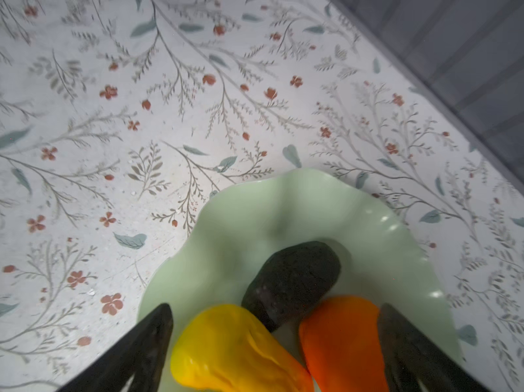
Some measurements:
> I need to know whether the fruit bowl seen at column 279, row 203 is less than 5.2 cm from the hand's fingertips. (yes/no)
No
